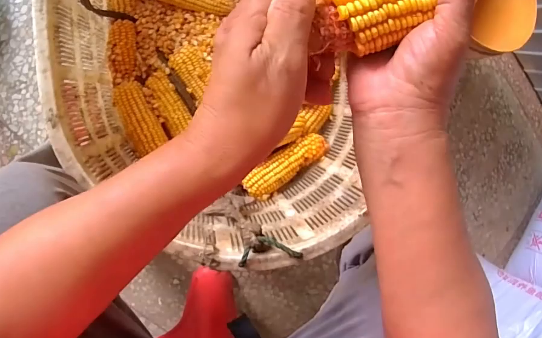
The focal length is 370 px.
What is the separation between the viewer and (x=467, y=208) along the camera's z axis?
853mm

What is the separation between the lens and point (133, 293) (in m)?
0.708

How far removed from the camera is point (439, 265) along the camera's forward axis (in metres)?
0.223

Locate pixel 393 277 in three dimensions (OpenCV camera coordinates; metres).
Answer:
(0.089, 0.074, 0.245)

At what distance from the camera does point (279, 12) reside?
19.1cm

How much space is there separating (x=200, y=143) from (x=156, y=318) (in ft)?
2.112

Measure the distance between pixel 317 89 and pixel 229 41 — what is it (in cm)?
7.0

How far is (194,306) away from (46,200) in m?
0.421

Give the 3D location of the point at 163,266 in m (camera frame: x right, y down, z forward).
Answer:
(-0.217, 0.196, 0.714)

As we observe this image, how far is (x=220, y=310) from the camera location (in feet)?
1.975

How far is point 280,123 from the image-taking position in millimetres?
204

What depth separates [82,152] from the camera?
0.399m

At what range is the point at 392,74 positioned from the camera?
0.213 m

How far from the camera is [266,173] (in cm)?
58.6

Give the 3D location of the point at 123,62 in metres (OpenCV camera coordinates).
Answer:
(-0.223, -0.173, 0.532)
